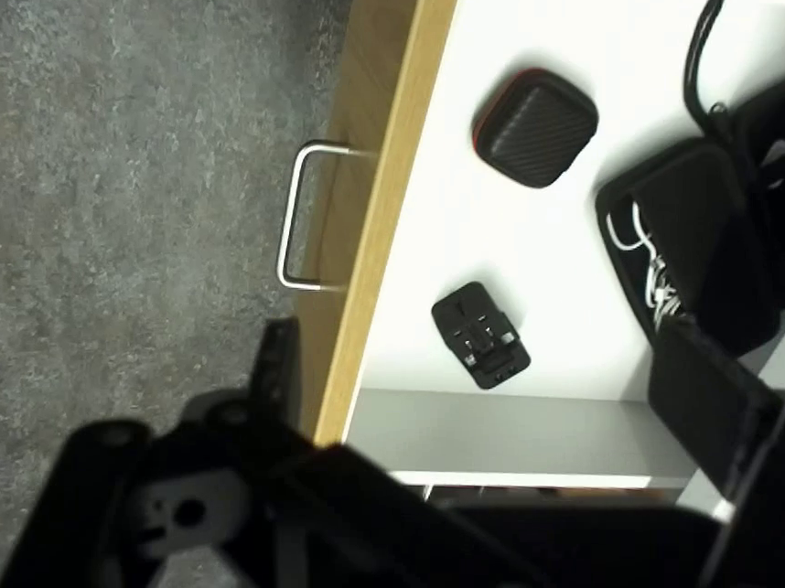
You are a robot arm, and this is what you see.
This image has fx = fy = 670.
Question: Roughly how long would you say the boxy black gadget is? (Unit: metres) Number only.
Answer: 0.084

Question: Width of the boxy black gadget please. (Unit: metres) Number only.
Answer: 0.050

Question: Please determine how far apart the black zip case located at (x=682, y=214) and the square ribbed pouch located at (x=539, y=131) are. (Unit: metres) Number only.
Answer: 0.132

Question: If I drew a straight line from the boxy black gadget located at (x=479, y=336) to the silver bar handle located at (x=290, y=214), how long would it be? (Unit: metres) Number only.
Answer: 0.185

